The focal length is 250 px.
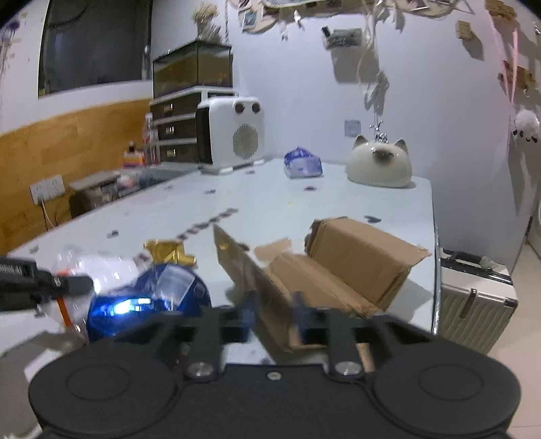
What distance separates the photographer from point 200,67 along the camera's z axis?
0.719m

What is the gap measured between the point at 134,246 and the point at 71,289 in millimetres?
190

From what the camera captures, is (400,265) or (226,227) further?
(226,227)

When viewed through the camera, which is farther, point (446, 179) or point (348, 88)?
point (348, 88)

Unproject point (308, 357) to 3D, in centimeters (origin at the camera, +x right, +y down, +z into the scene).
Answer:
(2.5, 9.3, 17.4)

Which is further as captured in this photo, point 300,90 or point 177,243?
point 300,90

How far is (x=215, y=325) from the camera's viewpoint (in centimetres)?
8.0

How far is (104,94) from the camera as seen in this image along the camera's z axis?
86.0 centimetres

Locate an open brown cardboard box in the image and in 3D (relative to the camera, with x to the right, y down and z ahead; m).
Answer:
[338,270], at (0.063, 0.037, 0.249)

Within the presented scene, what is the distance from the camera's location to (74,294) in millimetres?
165

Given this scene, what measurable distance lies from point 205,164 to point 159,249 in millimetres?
488

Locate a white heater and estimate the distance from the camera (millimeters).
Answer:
[233,138], 707 millimeters

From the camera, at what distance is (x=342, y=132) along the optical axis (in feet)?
2.498

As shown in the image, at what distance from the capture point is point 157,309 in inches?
6.20

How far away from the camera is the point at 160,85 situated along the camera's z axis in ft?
2.720

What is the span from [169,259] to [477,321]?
758 mm

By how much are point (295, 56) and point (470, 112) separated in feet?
1.992

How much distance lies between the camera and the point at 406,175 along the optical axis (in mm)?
549

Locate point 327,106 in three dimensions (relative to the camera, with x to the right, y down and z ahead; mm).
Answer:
(170, -425, 749)

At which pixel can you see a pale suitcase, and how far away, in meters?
[473, 304], 0.498 meters

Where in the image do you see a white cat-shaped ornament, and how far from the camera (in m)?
(379, 162), 0.545 m

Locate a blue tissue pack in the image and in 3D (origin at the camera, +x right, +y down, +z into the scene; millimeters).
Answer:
(303, 164), at (69, -182, 632)

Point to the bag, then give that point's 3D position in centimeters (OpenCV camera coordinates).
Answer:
(95, 267), at (-17.8, 3.2, 19.9)
